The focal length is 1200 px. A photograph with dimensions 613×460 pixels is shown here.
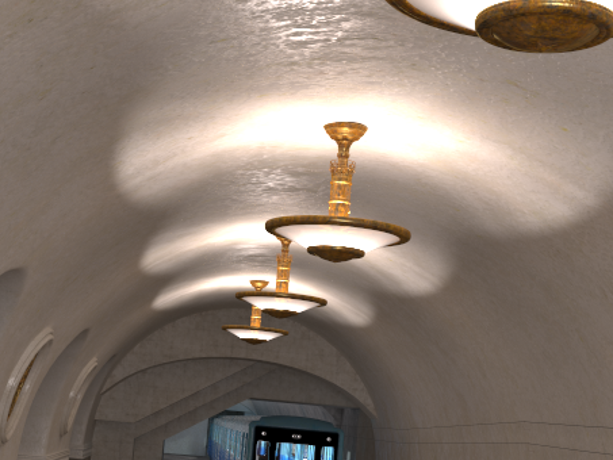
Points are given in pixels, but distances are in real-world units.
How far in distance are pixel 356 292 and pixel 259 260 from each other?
152 centimetres

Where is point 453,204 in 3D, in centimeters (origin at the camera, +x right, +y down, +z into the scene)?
(120, -20, 996)

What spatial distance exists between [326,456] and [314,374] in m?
4.90

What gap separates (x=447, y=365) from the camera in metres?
15.4

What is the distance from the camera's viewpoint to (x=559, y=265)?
9599 millimetres

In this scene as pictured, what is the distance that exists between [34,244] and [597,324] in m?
4.52

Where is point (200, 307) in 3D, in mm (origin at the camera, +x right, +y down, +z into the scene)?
(-1903, 1403, 21511)

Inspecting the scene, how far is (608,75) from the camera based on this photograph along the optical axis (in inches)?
249

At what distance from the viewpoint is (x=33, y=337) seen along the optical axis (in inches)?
430

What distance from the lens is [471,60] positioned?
673 centimetres

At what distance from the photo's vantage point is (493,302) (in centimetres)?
1185

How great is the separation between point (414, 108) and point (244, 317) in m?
15.1

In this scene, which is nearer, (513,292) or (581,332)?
(581,332)

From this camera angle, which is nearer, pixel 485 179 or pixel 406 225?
pixel 485 179

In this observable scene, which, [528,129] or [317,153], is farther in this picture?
[317,153]

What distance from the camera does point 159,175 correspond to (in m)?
8.84

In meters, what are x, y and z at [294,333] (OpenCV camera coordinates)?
(-0.23, 1.96, 22.63)

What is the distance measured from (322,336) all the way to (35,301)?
1293 cm

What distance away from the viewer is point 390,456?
21.7m

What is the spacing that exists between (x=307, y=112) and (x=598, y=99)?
211cm

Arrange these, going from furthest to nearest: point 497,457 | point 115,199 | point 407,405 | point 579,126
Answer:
1. point 407,405
2. point 497,457
3. point 115,199
4. point 579,126

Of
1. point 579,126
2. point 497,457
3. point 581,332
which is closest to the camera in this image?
point 579,126

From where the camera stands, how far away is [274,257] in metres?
15.3
